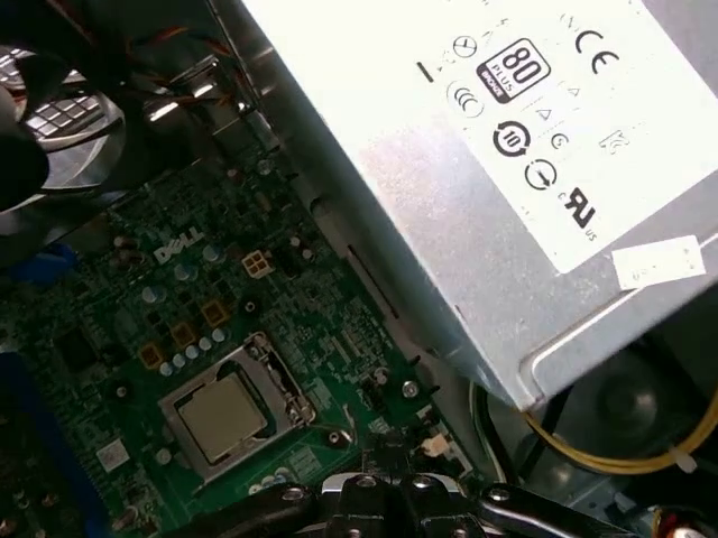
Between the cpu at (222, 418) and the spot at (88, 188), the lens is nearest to the spot at (88, 188).
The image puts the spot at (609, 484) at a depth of 21.5 cm.
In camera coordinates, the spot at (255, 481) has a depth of 21.2 cm.
